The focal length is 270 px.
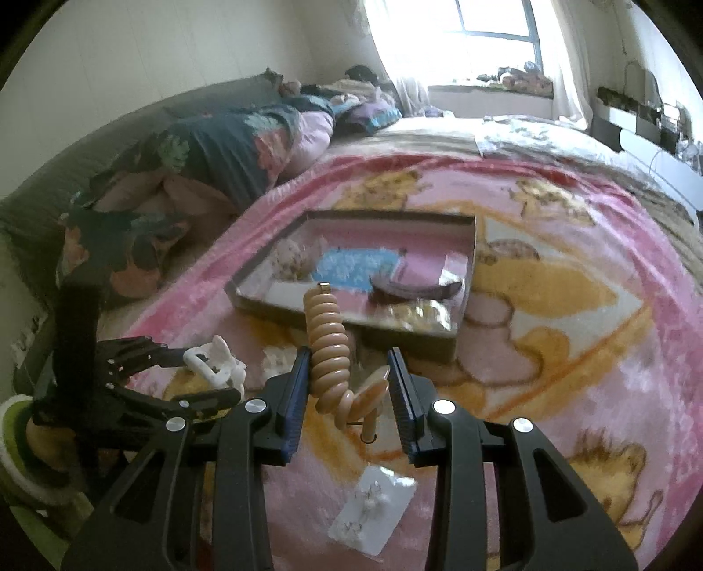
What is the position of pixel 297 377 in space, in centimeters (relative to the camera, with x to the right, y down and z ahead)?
(-1.9, 3.3, 9.5)

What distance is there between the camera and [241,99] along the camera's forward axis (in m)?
1.441

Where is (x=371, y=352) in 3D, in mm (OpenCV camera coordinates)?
(23, 63, 264)

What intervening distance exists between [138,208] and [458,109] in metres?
2.759

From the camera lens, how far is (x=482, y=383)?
212 millimetres

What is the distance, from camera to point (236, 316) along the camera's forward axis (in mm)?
352

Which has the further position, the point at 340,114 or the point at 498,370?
the point at 340,114

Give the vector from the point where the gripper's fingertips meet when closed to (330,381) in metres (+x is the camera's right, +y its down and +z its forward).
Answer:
(-0.008, 0.001, -0.025)

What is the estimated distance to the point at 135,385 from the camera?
0.929ft

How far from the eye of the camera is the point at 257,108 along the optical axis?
0.746 metres

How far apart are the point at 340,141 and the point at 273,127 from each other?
0.666m

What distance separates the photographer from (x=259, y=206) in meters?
0.599

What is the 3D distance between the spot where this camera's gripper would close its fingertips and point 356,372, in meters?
0.123

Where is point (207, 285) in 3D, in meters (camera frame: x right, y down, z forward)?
(-0.257, -0.006, 0.446)

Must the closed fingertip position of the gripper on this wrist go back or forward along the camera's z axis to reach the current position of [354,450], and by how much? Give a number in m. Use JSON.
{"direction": "forward", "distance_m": 0.057}

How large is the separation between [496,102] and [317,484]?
298.7cm

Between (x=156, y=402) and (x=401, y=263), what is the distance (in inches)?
12.52

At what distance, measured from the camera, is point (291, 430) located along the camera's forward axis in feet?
0.229

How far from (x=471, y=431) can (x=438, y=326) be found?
0.188m

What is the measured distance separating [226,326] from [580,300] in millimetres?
463

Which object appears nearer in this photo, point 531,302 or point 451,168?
point 531,302

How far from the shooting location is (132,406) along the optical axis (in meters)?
0.118

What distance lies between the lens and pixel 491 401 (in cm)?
19.5

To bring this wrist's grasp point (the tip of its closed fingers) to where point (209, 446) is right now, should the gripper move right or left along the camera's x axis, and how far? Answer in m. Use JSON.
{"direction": "left", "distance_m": 0.040}

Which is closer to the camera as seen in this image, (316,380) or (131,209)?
(316,380)

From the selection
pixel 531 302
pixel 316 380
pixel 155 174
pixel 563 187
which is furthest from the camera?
pixel 155 174

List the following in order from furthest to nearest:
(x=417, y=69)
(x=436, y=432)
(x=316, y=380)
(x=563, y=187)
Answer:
(x=417, y=69)
(x=563, y=187)
(x=316, y=380)
(x=436, y=432)
